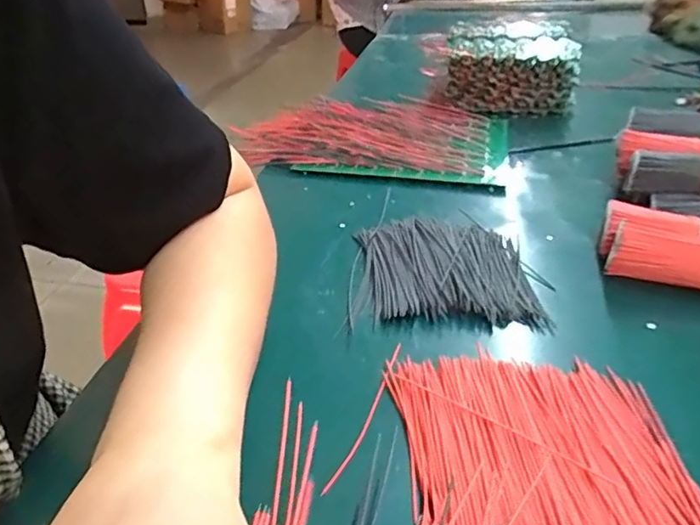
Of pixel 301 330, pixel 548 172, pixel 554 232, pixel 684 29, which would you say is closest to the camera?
pixel 301 330

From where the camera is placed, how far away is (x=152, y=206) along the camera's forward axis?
25.6 centimetres

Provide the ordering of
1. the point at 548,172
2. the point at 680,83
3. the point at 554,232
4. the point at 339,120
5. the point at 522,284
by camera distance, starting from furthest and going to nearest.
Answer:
the point at 680,83 → the point at 339,120 → the point at 548,172 → the point at 554,232 → the point at 522,284

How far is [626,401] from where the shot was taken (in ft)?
1.017

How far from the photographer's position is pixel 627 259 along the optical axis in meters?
0.399

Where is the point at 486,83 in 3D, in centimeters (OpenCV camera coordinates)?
(16.4, -21.9, 70.6)

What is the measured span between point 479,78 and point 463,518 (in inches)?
22.74

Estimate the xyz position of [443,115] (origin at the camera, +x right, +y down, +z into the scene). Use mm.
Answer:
(113, -181, 700)

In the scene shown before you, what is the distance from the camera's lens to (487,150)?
60.8 cm

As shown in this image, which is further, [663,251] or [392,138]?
[392,138]

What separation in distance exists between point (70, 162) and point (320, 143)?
0.410 metres

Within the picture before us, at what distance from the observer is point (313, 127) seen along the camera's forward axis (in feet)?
2.098

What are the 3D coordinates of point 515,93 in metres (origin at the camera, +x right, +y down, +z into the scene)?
(0.199, -0.207, 0.707)

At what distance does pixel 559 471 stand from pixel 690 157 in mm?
321

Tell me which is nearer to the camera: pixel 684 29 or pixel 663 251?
pixel 663 251

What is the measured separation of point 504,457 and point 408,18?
1283 millimetres

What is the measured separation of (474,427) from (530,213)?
0.269 metres

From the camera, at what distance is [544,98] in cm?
70.8

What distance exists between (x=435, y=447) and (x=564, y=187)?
1.141 feet

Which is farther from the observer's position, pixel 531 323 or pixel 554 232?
pixel 554 232

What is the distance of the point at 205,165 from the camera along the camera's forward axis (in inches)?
11.32

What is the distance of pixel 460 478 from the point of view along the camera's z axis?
0.263 m

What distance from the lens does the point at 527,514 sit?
0.796 feet
